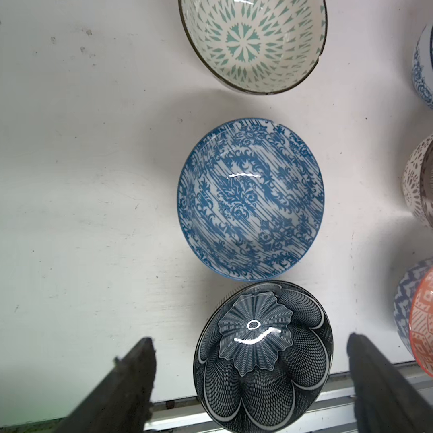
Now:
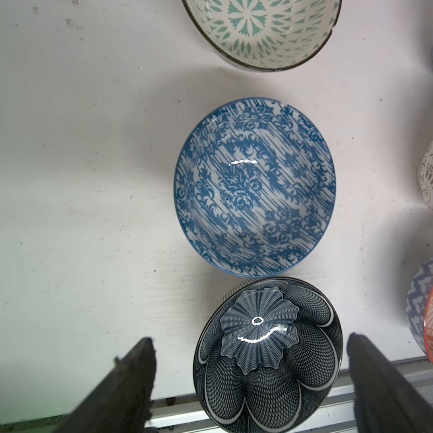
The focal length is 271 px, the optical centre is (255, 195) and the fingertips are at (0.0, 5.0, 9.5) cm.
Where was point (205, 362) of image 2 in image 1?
[204, 362]
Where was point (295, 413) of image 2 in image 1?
[289, 412]
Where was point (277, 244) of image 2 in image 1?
[271, 251]
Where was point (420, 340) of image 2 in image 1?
[407, 341]
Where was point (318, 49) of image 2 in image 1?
[306, 75]
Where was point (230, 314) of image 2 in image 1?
[227, 318]
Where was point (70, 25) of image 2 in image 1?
[84, 53]
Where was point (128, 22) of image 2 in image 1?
[136, 49]
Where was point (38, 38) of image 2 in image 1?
[54, 64]
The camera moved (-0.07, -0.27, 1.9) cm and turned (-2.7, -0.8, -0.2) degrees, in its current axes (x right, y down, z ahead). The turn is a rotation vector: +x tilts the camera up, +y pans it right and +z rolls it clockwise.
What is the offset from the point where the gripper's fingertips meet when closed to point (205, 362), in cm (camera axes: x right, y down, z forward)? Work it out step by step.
In image 1: (204, 362)
Lens distortion: small
Corrected for the turn = (204, 362) rotated by (2.7, 0.8, 0.2) degrees = (209, 344)
Parallax in y = 344 − 362 = -18 px
Pixels from centre = 344 − 195 = 149 px
Depth = (focal length × move down − pixels from centre × move ahead) / parallax = (271 × (-0.27) − 149 × 1.9) / (-18) = (-73.17 − 283.1) / (-18) = -356.27 / (-18) = 19.8 cm
Right of the camera ≈ -3.7 cm
Down from the camera ≈ 11.4 cm
From the fingertips = (right, down, depth) − fingertips = (-3.7, 11.4, 19.8) − (0.0, 5.0, 9.5) = (-3.7, 6.4, 10.3) cm
Between the fingers? no
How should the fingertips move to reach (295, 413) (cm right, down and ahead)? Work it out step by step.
In image 1: (289, 412)
Lens distortion: small
Corrected for the turn = (289, 412) rotated by (2.7, 0.8, 0.2) degrees = (291, 392)
Parallax in y = 392 − 413 = -21 px
Pixels from centre = 392 − 195 = 197 px
Depth = (focal length × move down − pixels from centre × move ahead) / parallax = (271 × (-0.27) − 197 × 1.9) / (-21) = (-73.17 − 374.3) / (-21) = -447.47 / (-21) = 21.3 cm
Right of the camera ≈ 3.2 cm
Down from the camera ≈ 16.1 cm
From the fingertips = (right, down, depth) − fingertips = (3.2, 16.1, 21.3) − (0.0, 5.0, 9.5) = (3.2, 11.1, 11.8) cm
Between the fingers? no
